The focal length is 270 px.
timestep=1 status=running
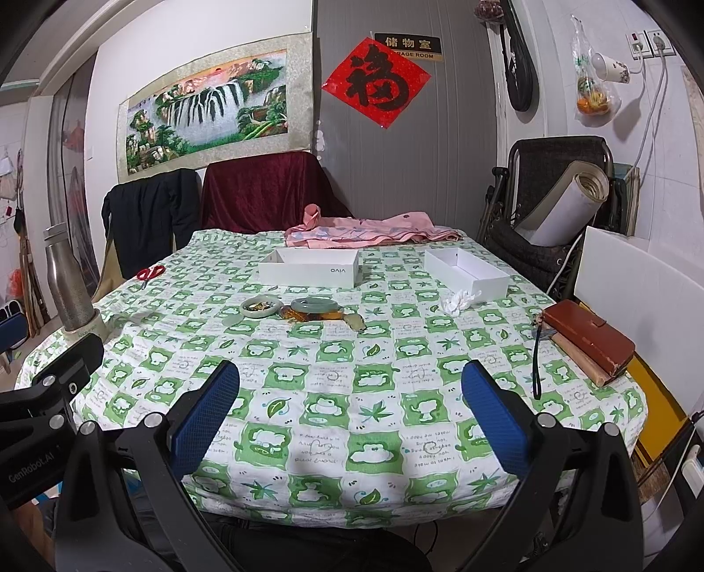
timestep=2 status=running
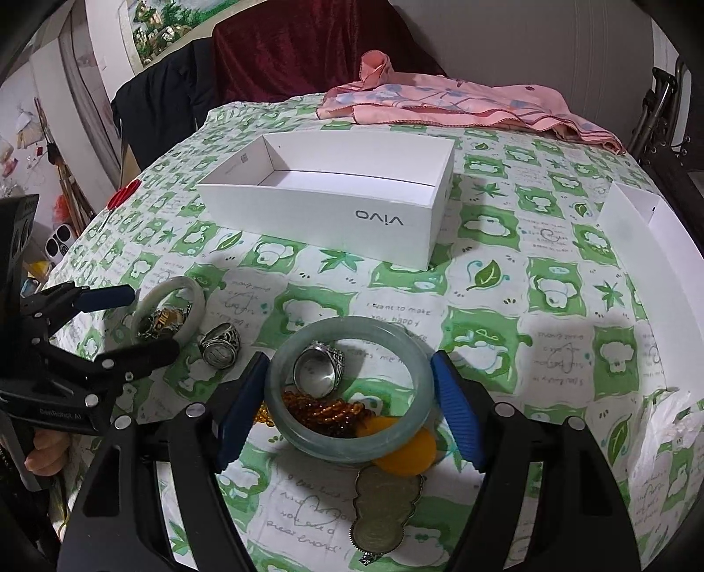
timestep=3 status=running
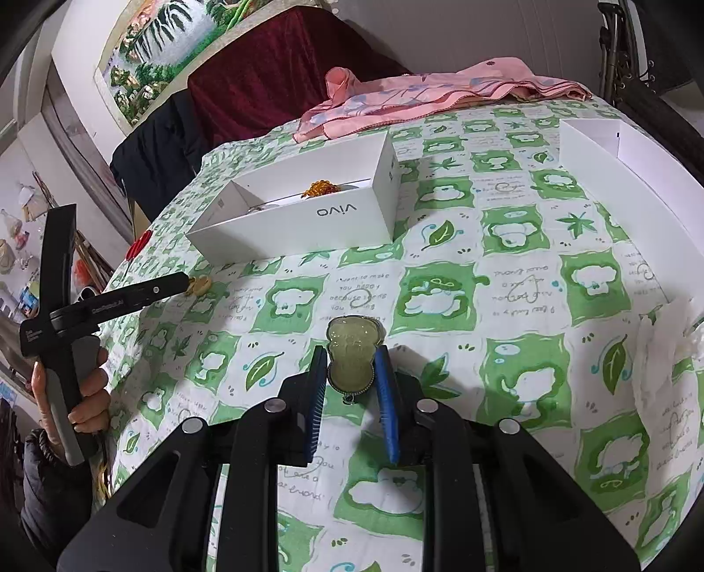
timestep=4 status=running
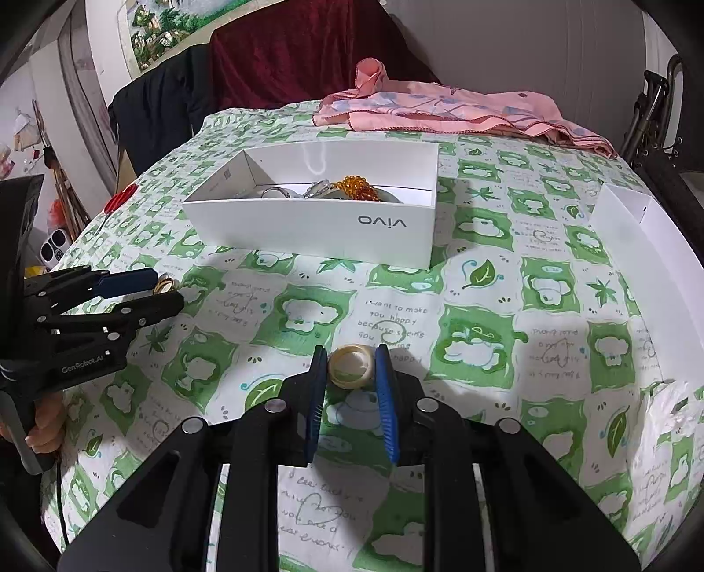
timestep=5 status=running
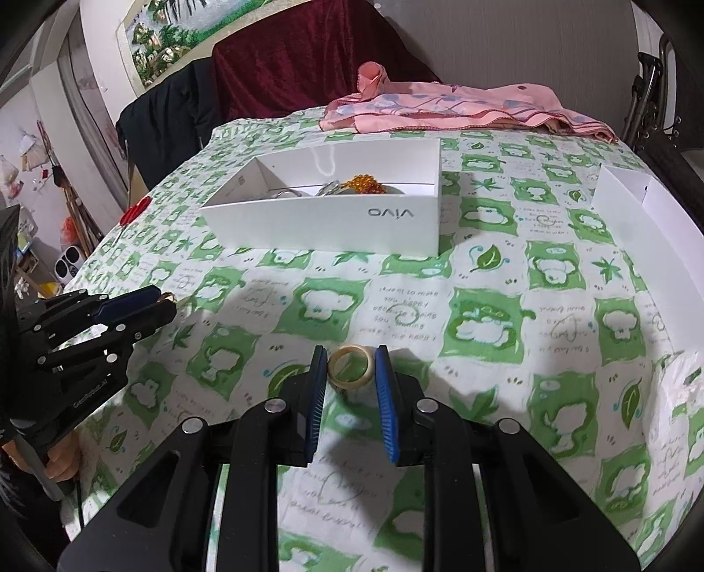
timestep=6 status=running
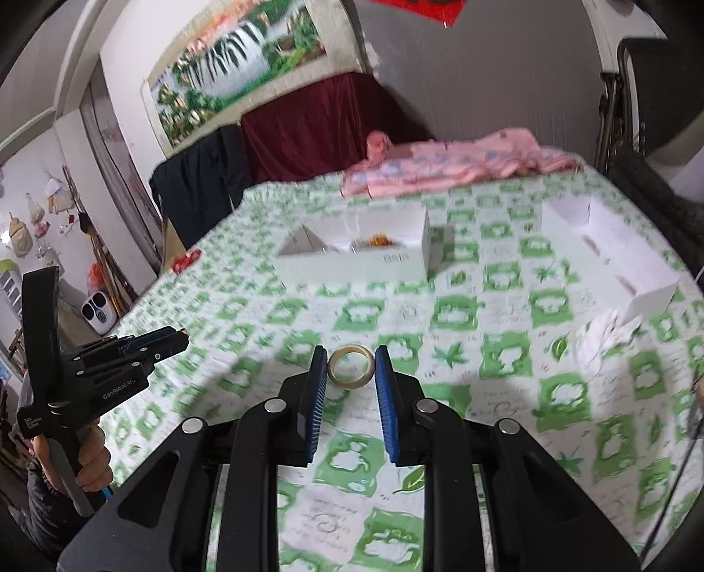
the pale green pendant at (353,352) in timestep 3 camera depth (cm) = 12
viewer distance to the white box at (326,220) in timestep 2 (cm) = 15
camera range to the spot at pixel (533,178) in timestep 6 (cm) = 40
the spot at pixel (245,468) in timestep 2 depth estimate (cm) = 10
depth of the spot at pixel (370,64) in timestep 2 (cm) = 40
